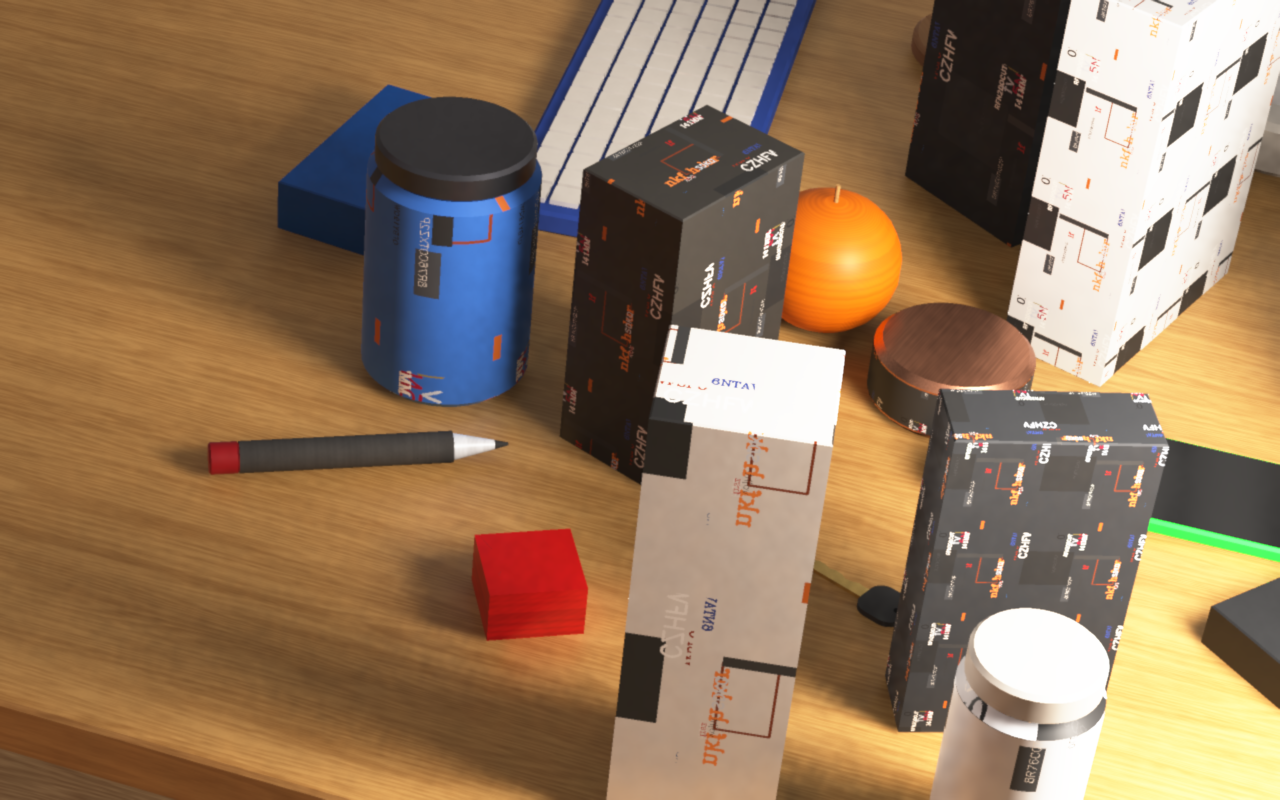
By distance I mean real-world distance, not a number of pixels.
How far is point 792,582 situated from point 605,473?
0.296 meters

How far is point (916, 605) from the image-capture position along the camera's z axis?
1170mm

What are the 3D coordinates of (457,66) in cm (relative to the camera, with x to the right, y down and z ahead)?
(-11.3, -20.6, 165.8)

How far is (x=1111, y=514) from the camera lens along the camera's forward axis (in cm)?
113.7

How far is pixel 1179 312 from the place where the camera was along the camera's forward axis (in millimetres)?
1497

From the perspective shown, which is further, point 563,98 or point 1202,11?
point 563,98

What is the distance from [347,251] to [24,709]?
394 millimetres

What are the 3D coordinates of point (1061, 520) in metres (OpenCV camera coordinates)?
(0.178, 0.051, 1.136)

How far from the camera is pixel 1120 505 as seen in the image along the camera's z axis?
1.134 meters

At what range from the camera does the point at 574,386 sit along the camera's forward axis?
1334mm

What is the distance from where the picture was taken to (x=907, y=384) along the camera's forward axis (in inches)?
53.98

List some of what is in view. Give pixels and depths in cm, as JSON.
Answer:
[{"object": "block", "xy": [529, 584], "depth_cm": 122.2}, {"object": "jar", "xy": [450, 250], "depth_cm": 130.8}]

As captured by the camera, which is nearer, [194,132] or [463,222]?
[463,222]

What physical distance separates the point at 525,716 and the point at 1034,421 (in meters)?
0.262

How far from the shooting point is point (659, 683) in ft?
3.591

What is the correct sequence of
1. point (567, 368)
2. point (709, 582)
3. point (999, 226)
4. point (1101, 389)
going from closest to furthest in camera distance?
point (709, 582)
point (567, 368)
point (1101, 389)
point (999, 226)

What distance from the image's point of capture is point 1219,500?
4.432ft

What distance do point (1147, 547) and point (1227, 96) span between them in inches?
9.94
